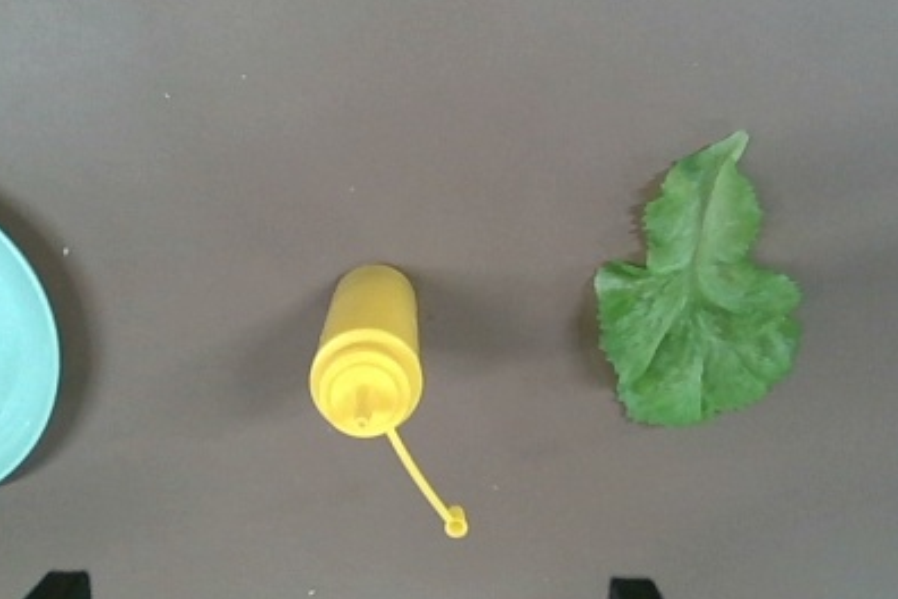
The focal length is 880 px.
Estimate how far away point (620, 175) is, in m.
0.487
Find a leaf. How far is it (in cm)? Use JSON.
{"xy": [699, 332], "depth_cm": 50.1}
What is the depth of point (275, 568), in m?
0.545
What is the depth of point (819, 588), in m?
0.554
